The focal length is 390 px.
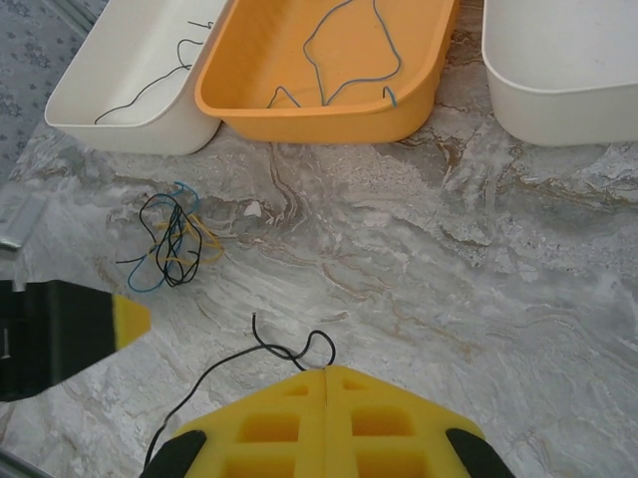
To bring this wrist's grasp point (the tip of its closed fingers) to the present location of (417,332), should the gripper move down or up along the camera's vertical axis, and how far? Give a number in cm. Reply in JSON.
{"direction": "down", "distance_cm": 3.4}

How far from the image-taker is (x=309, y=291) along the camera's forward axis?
1.109ft

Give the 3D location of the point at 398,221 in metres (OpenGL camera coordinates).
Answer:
(0.066, 0.015, -0.330)

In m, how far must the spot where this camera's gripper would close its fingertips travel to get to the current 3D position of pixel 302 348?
0.233

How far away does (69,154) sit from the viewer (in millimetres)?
595

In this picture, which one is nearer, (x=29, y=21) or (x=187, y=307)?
(x=187, y=307)

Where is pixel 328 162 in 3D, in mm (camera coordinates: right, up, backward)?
(8, 76, -385)

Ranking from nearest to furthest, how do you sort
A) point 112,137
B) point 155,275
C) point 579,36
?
point 579,36 → point 155,275 → point 112,137

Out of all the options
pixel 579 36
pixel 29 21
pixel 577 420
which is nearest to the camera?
pixel 577 420

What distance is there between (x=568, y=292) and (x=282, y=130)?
26.8cm

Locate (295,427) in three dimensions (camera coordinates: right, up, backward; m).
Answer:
(-0.004, -0.034, -0.070)

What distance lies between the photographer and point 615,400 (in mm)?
228

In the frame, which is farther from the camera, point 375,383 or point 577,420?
point 577,420

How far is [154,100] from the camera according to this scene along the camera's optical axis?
1.805 feet

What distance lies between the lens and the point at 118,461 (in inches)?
13.68

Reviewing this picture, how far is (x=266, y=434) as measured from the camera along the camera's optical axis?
74 mm

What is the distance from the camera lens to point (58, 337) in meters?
0.218

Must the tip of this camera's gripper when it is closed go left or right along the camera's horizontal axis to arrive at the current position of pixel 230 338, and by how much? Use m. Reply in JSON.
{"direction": "left", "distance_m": 0.082}

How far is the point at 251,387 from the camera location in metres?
0.324

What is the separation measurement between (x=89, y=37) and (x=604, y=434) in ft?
2.329

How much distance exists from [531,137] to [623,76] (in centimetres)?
9.1

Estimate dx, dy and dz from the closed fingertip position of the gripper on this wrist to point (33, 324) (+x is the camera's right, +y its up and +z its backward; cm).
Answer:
(-16.2, -1.2, -12.3)

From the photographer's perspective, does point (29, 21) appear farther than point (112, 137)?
Yes

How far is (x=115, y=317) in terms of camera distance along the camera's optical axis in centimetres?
24.1

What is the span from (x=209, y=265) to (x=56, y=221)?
0.297m

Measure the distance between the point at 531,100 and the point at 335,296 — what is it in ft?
0.659

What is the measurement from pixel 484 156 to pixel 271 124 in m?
0.189
